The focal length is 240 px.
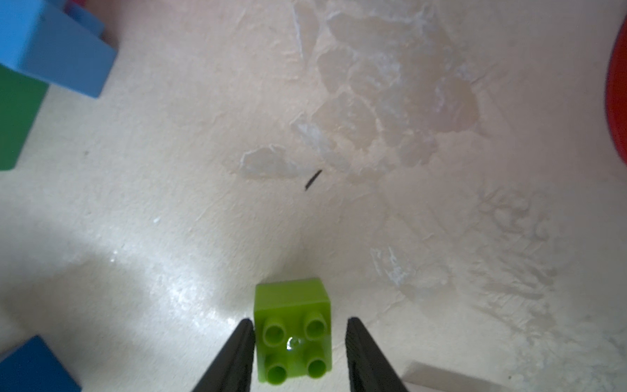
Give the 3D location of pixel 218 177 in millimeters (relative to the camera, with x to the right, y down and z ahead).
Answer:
(-42, -8, 102)

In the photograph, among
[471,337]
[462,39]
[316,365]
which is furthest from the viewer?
[471,337]

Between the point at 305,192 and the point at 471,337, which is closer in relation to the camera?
the point at 305,192

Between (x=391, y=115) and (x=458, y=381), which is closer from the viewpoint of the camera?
(x=391, y=115)

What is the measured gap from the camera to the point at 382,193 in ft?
0.387

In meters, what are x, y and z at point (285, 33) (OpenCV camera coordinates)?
(-0.012, -0.063, 0.100)

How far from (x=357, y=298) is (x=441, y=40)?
0.400 ft

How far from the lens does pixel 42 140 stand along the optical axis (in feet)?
0.284

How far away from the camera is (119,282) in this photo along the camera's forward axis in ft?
0.324

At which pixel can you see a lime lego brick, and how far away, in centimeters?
(292, 331), 9.2 centimeters

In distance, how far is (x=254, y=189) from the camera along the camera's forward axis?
105 millimetres

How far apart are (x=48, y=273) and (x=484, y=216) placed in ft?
0.676

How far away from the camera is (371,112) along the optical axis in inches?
4.40

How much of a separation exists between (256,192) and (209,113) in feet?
0.120

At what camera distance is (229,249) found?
0.107 metres

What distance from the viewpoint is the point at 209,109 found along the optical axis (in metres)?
0.098

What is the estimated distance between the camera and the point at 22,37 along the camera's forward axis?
5.8 centimetres

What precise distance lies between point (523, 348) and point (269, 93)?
19.9 centimetres
